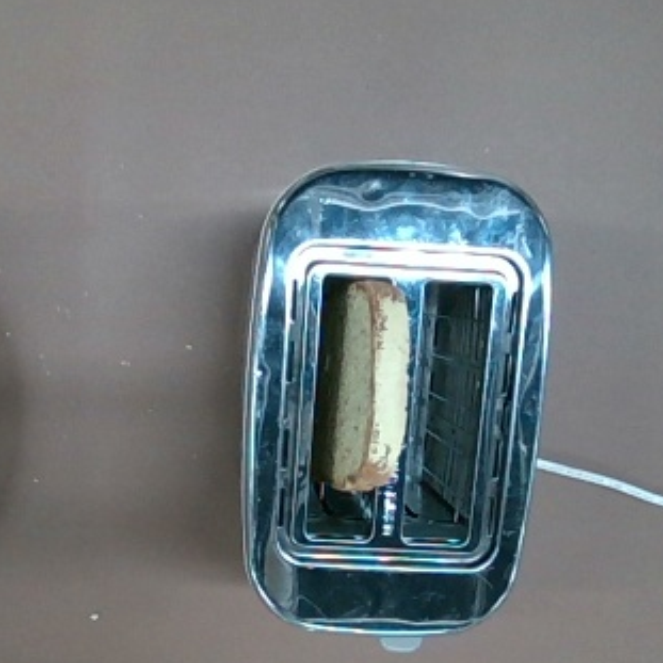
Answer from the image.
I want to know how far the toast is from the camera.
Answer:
39.6cm.
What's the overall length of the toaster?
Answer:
24.8cm.
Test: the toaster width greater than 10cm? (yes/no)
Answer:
Yes.
